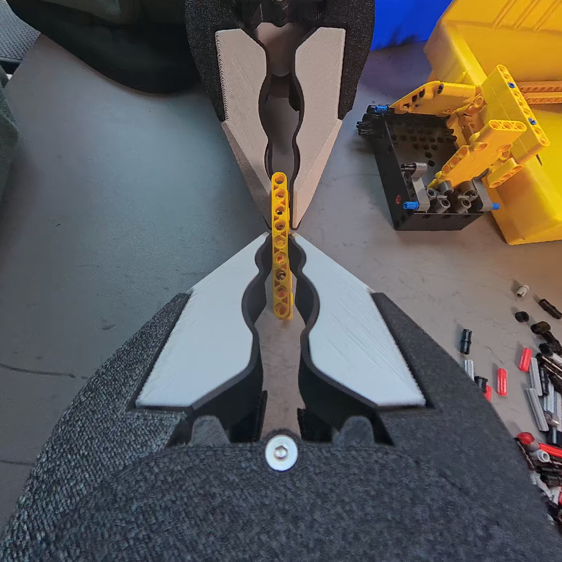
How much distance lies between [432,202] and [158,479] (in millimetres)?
211

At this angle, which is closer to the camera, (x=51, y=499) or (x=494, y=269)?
(x=51, y=499)

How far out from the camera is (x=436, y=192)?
0.628ft

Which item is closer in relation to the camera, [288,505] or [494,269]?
[288,505]

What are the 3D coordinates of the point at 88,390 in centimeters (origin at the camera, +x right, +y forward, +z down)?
(-4.3, 6.8, 2.4)

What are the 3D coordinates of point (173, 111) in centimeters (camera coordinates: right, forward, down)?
(-8.3, 21.9, -13.3)

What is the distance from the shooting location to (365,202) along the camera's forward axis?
22.0 cm

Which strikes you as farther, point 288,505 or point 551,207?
point 551,207

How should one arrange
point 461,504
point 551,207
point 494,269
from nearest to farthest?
point 461,504 → point 551,207 → point 494,269

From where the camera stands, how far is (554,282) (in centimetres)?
22.3

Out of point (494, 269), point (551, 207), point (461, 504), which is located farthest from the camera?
point (494, 269)

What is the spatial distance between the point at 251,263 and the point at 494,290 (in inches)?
7.77

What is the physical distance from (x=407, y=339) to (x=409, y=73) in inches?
12.74

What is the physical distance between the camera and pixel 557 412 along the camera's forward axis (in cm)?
18.3

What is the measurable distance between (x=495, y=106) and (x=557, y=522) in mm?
249

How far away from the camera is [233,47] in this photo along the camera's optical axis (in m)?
0.138

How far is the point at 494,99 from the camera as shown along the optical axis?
0.188 metres

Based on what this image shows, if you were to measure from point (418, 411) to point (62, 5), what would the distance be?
0.343 metres

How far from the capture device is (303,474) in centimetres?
5.1

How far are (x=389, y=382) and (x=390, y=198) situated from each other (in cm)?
18.4

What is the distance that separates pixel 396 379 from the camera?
6.9cm

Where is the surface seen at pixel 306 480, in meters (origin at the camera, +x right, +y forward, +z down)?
(0.004, 0.050, 0.033)

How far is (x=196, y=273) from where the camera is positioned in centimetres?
18.0
